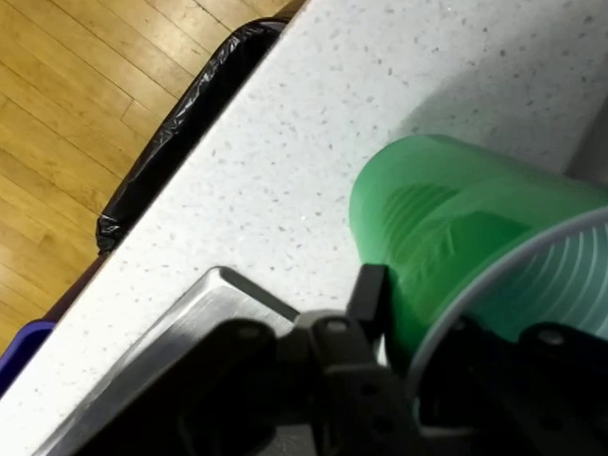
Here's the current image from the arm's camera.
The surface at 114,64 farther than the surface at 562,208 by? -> roughly 0.999 metres
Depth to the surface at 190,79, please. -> roughly 1.121 metres
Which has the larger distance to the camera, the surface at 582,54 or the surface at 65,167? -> the surface at 65,167
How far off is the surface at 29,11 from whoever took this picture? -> roughly 1.087 metres
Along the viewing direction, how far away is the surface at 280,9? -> roughly 1.043 metres
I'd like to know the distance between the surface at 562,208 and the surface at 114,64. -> roughly 1.127 metres
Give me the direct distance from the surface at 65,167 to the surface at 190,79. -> roughly 0.349 metres
